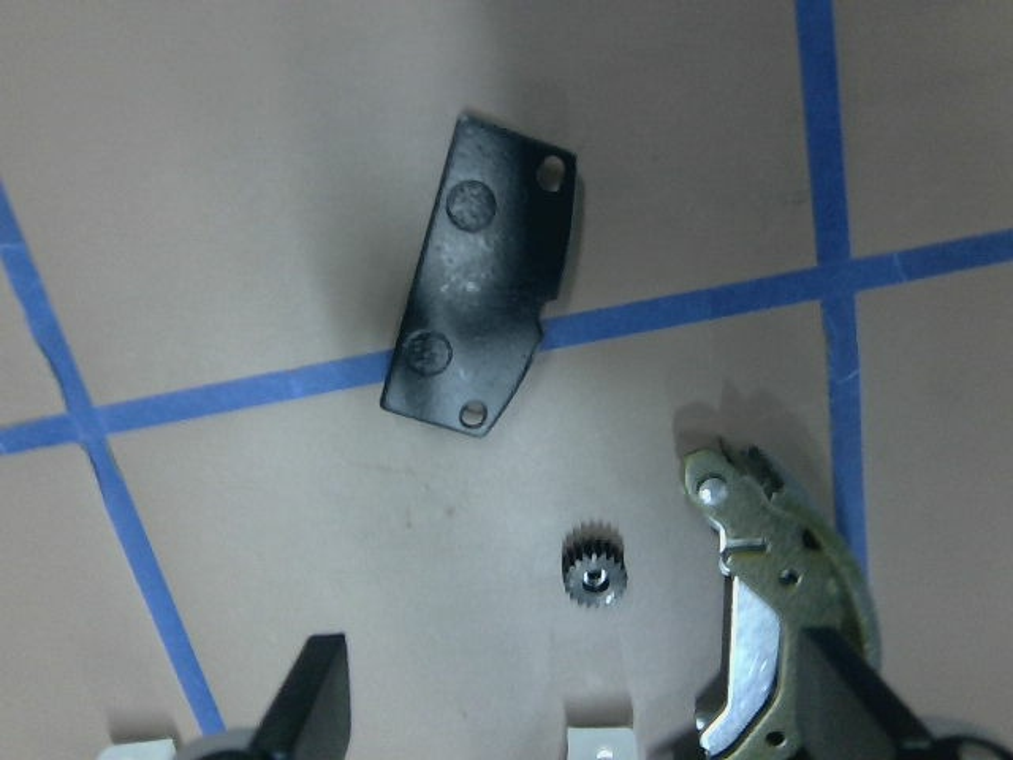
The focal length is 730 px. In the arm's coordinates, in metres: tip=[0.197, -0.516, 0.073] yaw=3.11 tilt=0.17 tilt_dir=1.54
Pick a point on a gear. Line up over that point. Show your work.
Gear: at (595, 578)
Where the gripper would land: (549, 483)
Gap right in the picture ≈ 0.015 m
Gap up in the picture ≈ -0.034 m
Picture right, in the arm's axes = (cos(yaw), sin(yaw)) = (cos(3.11), sin(3.11)) = (-1.000, 0.032)
Picture up, in the arm's axes = (-sin(yaw), cos(yaw)) = (-0.032, -1.000)
Move = gap right × picture right + gap up × picture up = 0.015 × (-1.000, 0.032) + (-0.034) × (-0.032, -1.000) = (-0.014, 0.034) m
New position = tip + move = (0.197, -0.516) + (-0.014, 0.034) = (0.183, -0.482) m
Length of the move = √((-0.014)² + 0.034²) = 0.037 m
Lined up already (within 0.02 m)? 0.037 ≥ 0.02, so no
